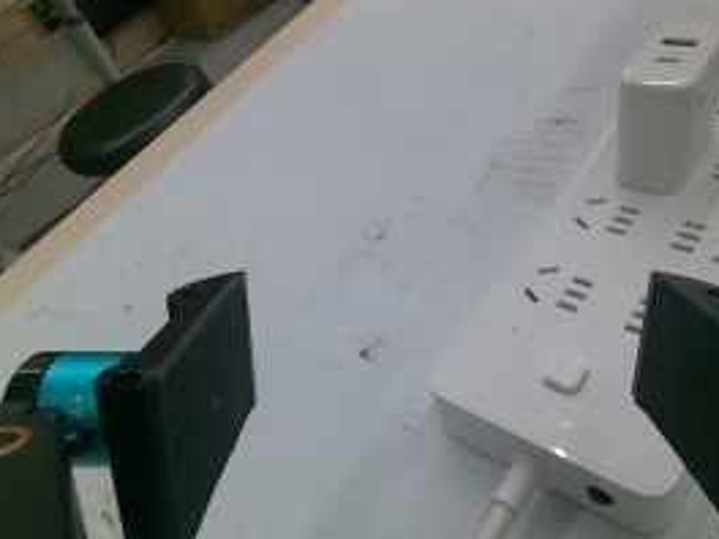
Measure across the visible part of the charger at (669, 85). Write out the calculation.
True span ≈ 6.4 cm
Edges: (650, 190), (681, 22)
Span in pixels = √((681 − 650)² + (190 − 22)²) = 171 px
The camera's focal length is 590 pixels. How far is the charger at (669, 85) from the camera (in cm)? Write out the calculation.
Distance = focal length × true span ÷ span in pixels = 590 × 6.4 ÷ 171 = 22.1 cm
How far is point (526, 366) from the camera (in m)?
0.203
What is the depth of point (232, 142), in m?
0.424
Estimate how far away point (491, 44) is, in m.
0.415
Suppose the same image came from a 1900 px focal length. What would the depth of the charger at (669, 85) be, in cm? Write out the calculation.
Distance = focal length × true span ÷ span in pixels = 1900 × 6.4 ÷ 171 = 71.1 cm
